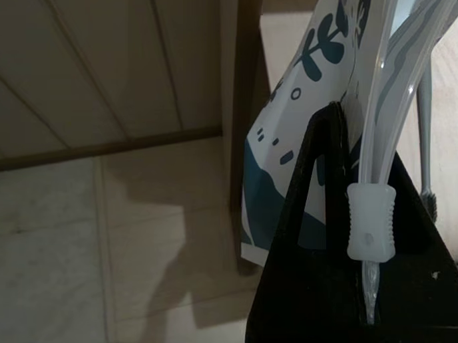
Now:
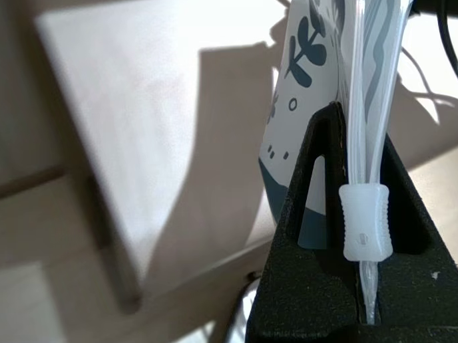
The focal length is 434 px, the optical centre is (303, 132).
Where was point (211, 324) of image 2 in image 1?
hidden
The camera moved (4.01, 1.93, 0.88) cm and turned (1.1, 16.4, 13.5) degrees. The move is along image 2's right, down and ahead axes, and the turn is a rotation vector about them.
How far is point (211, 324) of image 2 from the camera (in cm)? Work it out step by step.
Same point in image 1: hidden, so can't triangulate
Estimated depth ≈ 96.5 cm
